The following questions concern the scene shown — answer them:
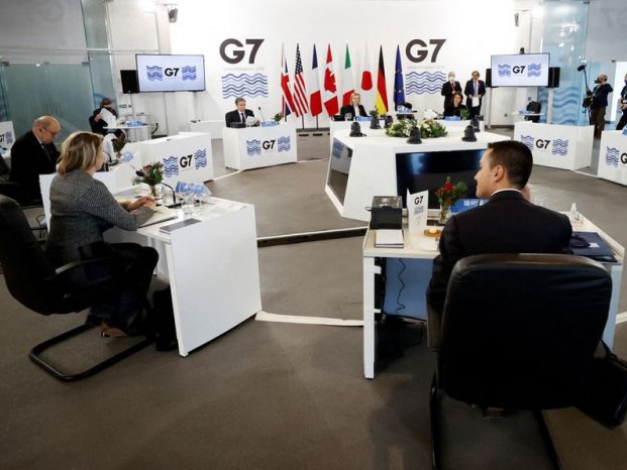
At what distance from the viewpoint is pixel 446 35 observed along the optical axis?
13790 millimetres

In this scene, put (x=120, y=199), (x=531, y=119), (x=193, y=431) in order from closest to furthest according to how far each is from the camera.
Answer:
(x=193, y=431)
(x=120, y=199)
(x=531, y=119)

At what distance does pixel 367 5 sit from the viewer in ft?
44.1

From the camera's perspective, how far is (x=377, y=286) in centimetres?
284

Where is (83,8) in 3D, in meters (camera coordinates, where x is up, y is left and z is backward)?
(4.79, 4.85, -11.56)

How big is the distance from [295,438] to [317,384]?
45 centimetres

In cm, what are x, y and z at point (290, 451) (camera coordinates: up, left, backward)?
(-95, 10, -237)

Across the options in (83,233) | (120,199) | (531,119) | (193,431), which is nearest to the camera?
(193,431)

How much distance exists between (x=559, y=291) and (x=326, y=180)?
21.3 ft

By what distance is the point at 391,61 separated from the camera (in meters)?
13.9

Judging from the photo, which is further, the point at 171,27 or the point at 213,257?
the point at 171,27

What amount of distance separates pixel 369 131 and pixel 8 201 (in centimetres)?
517

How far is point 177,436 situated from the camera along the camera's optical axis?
2511 millimetres

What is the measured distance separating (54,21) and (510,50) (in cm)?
1092

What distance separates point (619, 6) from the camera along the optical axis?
40.8ft

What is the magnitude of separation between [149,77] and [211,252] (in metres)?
9.31

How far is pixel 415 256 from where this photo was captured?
2.63m

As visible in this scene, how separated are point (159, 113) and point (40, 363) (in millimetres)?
10692

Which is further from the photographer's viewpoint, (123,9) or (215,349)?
(123,9)

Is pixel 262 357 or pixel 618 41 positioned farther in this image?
pixel 618 41

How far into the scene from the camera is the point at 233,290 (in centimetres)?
346

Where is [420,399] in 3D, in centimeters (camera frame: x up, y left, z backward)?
(-83, -54, -268)

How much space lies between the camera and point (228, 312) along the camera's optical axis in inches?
136
